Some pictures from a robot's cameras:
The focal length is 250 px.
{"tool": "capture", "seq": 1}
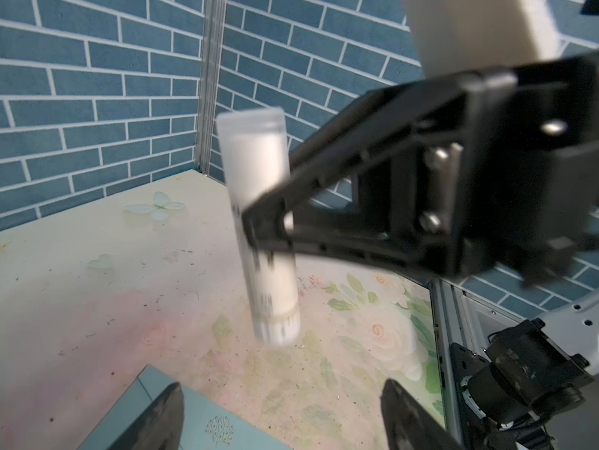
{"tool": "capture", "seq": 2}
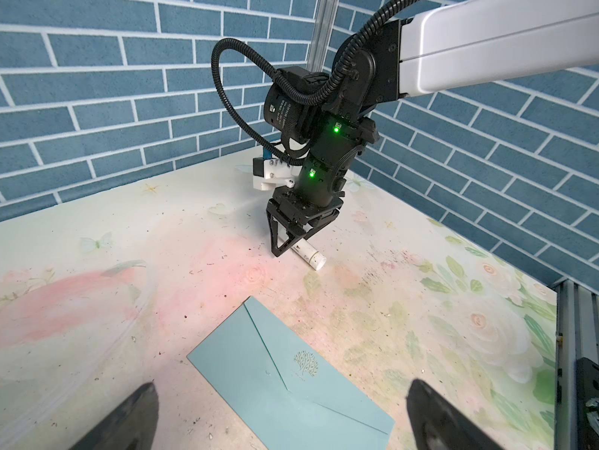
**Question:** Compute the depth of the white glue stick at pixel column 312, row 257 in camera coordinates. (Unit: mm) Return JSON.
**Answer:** {"result_mm": 421}

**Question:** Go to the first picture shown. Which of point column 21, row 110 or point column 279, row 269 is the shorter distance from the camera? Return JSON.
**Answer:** {"result": "point column 279, row 269"}

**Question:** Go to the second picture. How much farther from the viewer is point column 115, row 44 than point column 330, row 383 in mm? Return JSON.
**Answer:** {"result_mm": 89}

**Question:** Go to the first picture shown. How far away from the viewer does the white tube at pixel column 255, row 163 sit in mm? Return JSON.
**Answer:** {"result_mm": 90}

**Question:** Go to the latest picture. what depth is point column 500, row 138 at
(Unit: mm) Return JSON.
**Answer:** {"result_mm": 556}

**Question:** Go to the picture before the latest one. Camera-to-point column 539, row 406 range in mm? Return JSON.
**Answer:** {"result_mm": 315}

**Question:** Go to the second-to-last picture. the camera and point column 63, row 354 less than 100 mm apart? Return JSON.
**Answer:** {"result": false}

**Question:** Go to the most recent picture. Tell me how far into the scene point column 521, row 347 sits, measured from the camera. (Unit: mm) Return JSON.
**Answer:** {"result_mm": 409}

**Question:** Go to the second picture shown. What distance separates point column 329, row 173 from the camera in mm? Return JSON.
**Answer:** {"result_mm": 332}

